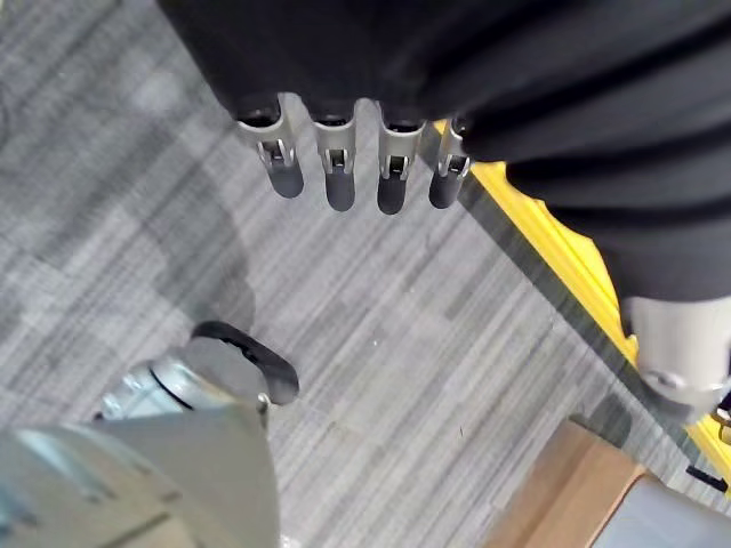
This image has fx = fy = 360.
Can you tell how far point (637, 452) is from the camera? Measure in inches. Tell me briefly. About 34 inches from the camera.
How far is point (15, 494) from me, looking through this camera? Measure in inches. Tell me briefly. About 5 inches.
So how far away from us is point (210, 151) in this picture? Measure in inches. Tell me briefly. Approximately 20 inches.
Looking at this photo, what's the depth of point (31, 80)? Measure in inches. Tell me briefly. Roughly 17 inches from the viewpoint.
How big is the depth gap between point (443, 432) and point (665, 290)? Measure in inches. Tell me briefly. Point (443, 432) sits 29 inches further back.
